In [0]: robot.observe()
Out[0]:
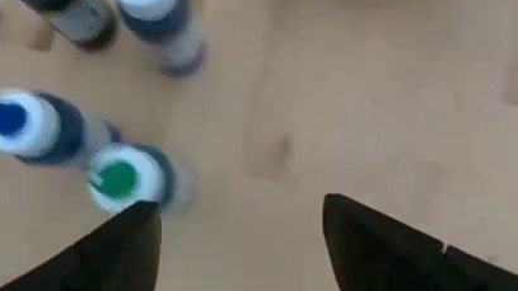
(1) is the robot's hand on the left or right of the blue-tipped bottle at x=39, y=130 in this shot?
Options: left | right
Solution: right
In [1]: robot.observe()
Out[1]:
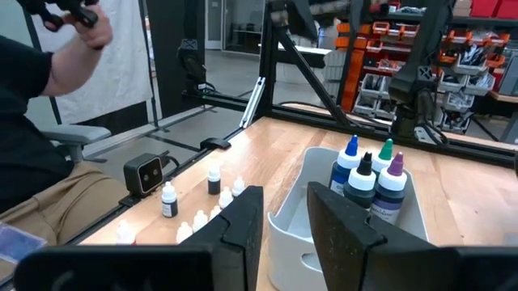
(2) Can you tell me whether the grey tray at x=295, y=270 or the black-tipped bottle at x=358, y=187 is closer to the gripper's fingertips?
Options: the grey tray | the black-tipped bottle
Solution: the grey tray
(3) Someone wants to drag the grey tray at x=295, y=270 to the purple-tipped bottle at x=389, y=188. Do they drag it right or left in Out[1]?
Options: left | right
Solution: right
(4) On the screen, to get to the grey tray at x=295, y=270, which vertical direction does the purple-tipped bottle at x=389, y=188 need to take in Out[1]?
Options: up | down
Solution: down
